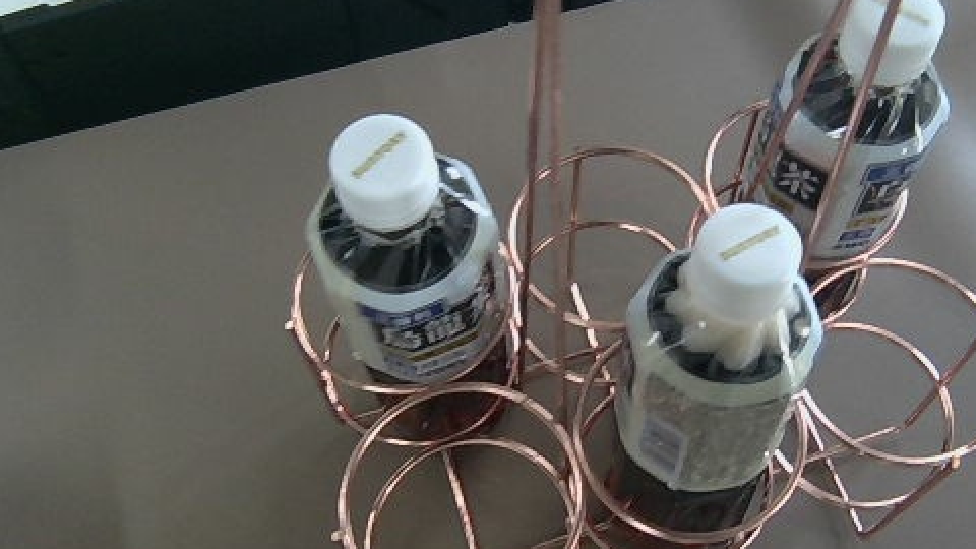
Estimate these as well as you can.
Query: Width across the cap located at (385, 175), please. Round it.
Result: 3 cm
